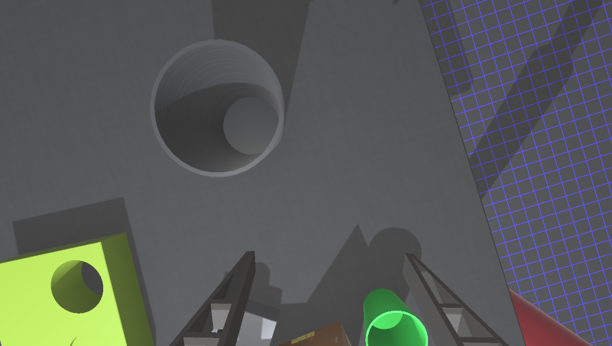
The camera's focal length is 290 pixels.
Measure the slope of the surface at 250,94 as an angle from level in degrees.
81

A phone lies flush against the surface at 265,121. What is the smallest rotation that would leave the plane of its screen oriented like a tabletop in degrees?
0

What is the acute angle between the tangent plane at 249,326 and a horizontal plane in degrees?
0

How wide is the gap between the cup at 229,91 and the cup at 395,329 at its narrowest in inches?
6

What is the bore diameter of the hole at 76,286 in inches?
2

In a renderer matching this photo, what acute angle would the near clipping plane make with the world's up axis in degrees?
86

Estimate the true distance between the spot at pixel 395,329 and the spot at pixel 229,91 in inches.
11

